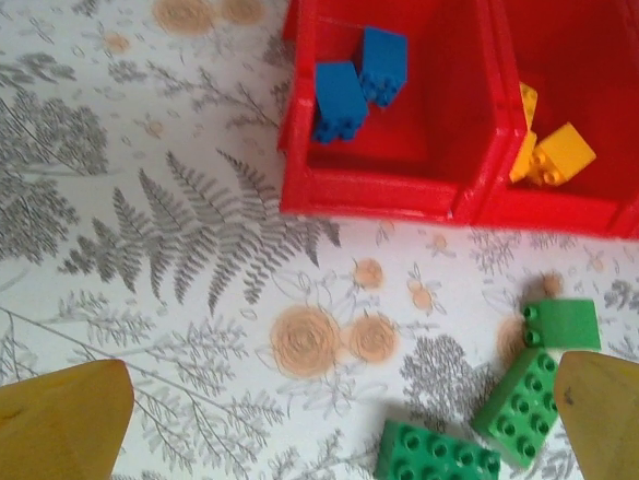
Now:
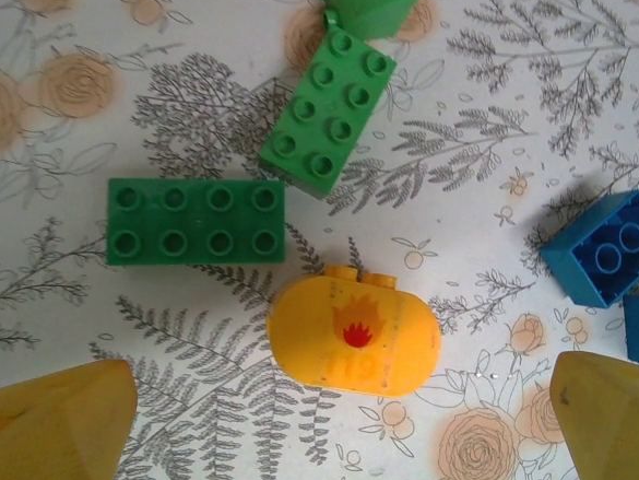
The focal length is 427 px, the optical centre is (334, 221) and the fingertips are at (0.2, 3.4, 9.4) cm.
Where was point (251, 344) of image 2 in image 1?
out of view
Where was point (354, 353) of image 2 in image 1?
out of view
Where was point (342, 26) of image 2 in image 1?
[544, 347]
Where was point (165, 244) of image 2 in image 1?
out of view
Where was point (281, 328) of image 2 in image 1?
out of view
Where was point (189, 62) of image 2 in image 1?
[440, 340]
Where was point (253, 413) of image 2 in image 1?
out of view
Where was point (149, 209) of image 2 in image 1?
[422, 453]
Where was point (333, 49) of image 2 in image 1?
[542, 366]
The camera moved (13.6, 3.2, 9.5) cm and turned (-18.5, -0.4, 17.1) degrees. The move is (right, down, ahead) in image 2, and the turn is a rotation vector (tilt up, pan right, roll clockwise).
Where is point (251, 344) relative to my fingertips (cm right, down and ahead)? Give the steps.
In image 1: out of view, so can't triangulate
Depth ≈ 17.4 cm
Right of the camera = (x − centre x) × depth ÷ focal length = (251 − 334) × 17.4 ÷ 427 = -3.4 cm
Down from the camera = (y − centre y) × depth ÷ focal length = (344 − 221) × 17.4 ÷ 427 = 5.0 cm
From the fingertips = (right, down, depth) − fingertips = (-3.4, 5.0, 17.4) − (0.2, 3.4, 9.4) = (-3.6, 1.6, 8.0) cm
Would closing now pinch that exact spot? no
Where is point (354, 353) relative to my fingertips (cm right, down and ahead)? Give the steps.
In image 1: out of view, so can't triangulate
Depth ≈ 15.0 cm
Right of the camera = (x − centre x) × depth ÷ focal length = (354 − 334) × 15.0 ÷ 427 = 0.7 cm
Down from the camera = (y − centre y) × depth ÷ focal length = (353 − 221) × 15.0 ÷ 427 = 4.6 cm
From the fingertips = (right, down, depth) − fingertips = (0.7, 4.6, 15.0) − (0.2, 3.4, 9.4) = (0.5, 1.2, 5.6) cm
Would closing now pinch that exact spot? no
